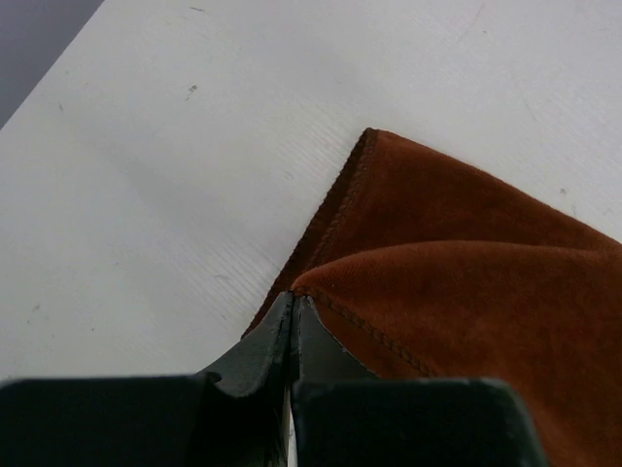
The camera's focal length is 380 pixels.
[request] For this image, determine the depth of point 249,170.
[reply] 8.8 in
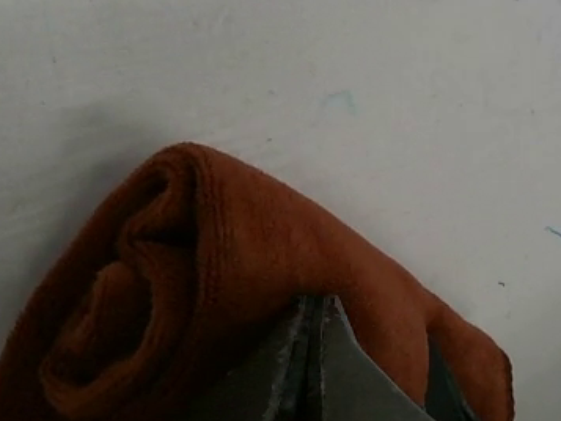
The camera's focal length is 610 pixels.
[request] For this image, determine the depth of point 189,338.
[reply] 4.8 in
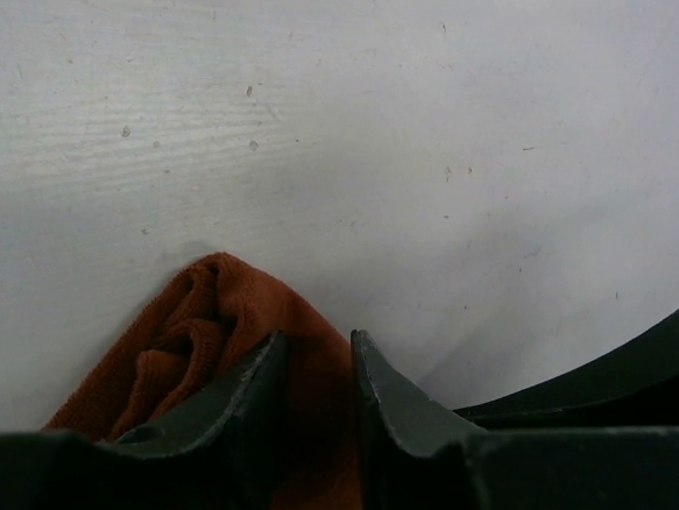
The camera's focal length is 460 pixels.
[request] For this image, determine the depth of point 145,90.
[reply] 5.6 in
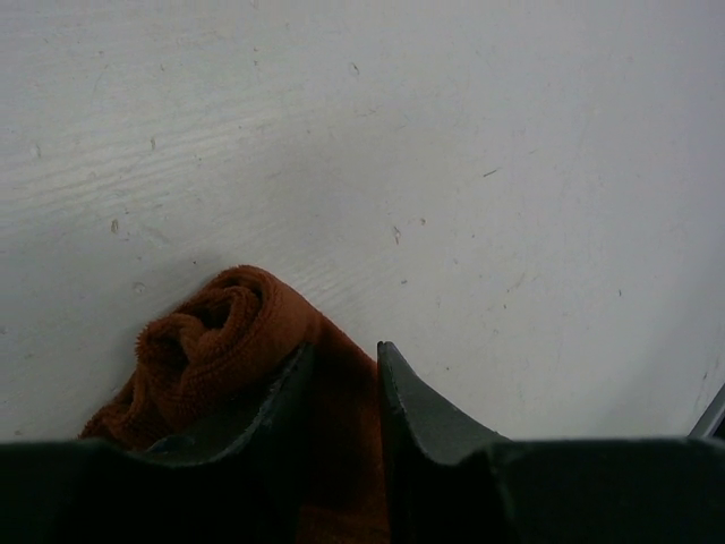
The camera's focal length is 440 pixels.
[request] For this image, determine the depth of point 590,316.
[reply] 10.5 in
